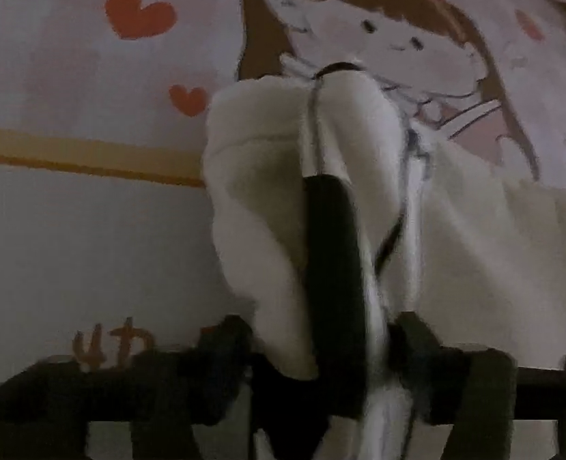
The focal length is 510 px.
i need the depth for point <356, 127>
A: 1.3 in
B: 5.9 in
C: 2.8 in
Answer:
B: 5.9 in
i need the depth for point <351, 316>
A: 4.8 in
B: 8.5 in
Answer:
A: 4.8 in
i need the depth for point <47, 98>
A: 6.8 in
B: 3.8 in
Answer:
A: 6.8 in
